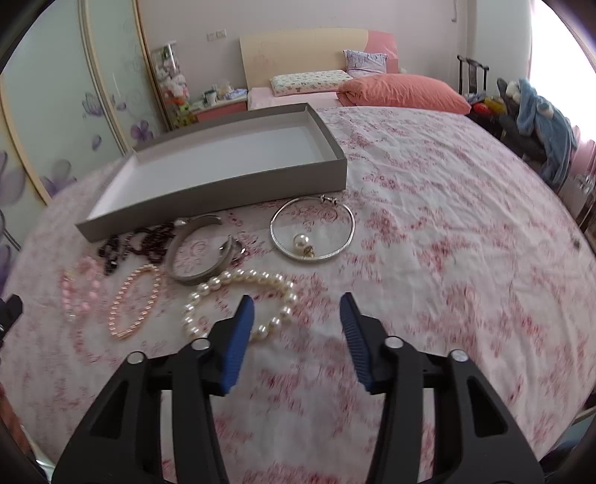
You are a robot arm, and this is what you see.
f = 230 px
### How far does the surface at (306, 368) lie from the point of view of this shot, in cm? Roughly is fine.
12 centimetres

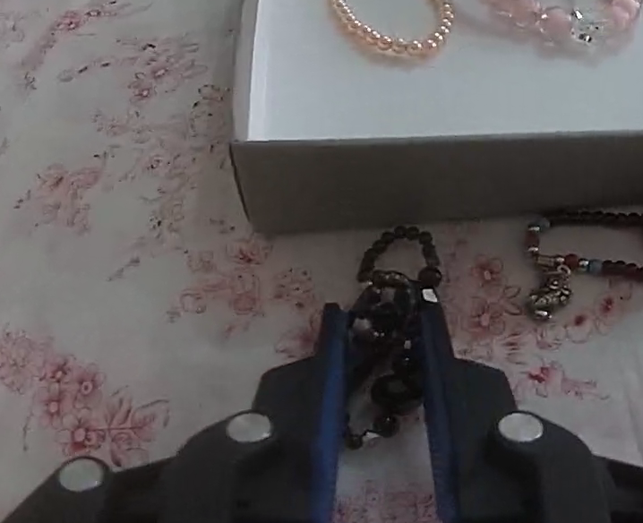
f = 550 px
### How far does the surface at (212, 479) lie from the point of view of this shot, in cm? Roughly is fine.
7 centimetres

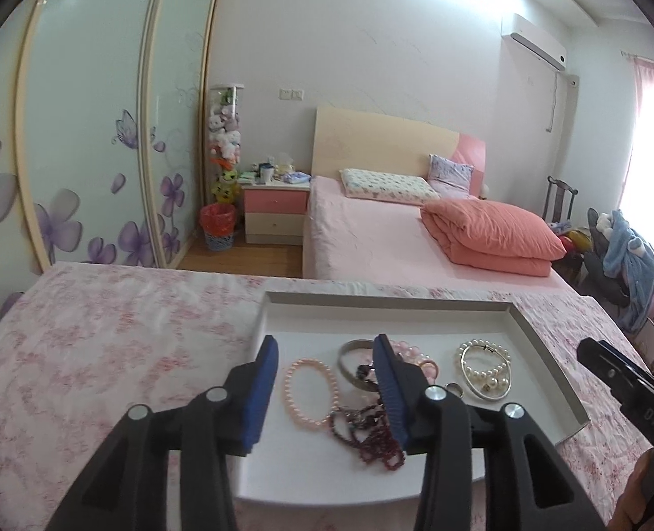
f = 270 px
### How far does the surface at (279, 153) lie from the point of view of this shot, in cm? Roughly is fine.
200 centimetres

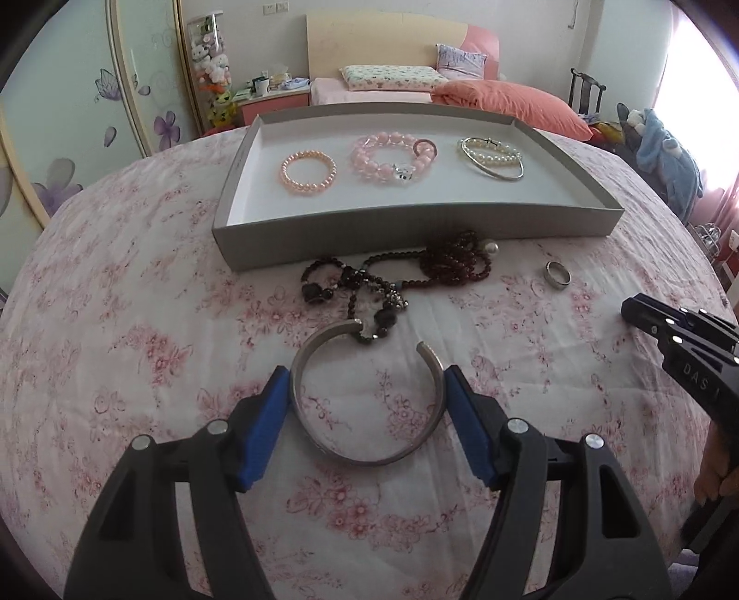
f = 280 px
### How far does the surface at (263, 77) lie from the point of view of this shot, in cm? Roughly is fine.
140 centimetres

